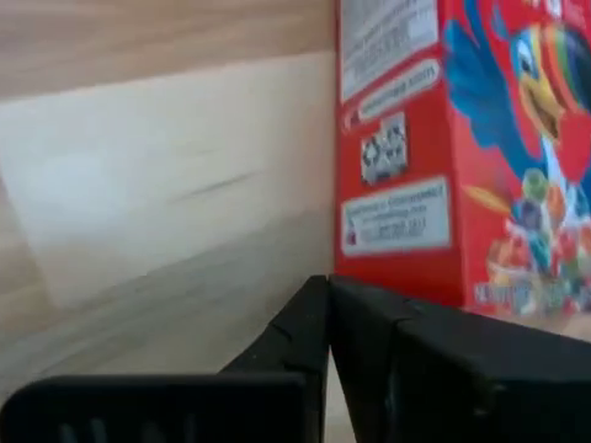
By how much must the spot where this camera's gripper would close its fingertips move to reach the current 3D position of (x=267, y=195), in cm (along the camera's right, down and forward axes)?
(-1.6, -2.8, 0.3)

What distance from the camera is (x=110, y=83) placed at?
9.4 cm

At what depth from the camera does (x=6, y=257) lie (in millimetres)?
79

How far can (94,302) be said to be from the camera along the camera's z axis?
8.6 centimetres

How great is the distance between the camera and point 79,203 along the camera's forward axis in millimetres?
87

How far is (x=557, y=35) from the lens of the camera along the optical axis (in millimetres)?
117

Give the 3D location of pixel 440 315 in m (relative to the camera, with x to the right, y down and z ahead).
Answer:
(0.024, 0.016, 0.068)

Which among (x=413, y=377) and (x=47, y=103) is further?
(x=47, y=103)

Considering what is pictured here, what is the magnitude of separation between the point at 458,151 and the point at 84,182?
84 millimetres

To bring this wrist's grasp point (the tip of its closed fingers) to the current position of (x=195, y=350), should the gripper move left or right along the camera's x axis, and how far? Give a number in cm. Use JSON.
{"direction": "left", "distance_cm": 3.3}

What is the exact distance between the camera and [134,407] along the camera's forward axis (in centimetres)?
3.5

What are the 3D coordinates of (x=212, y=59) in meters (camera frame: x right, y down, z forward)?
(-0.023, -0.044, 0.108)

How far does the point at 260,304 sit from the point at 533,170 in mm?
78

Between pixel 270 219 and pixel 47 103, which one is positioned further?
pixel 270 219

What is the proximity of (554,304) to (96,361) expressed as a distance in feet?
0.357

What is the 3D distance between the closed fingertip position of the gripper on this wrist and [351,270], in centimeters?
1.0

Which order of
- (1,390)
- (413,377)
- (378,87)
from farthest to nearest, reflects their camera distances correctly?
(378,87) > (1,390) > (413,377)

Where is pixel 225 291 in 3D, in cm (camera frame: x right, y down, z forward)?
(-1.8, 1.8, 10.3)

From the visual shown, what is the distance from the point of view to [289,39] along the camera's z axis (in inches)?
4.83

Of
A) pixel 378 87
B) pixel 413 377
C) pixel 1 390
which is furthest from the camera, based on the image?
pixel 378 87

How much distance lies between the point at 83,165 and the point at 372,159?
0.239 feet

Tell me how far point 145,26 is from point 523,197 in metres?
0.104

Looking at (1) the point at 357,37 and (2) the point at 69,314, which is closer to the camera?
(2) the point at 69,314

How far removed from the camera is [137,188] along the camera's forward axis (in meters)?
0.094

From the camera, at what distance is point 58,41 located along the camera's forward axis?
0.089m

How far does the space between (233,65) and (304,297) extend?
68mm
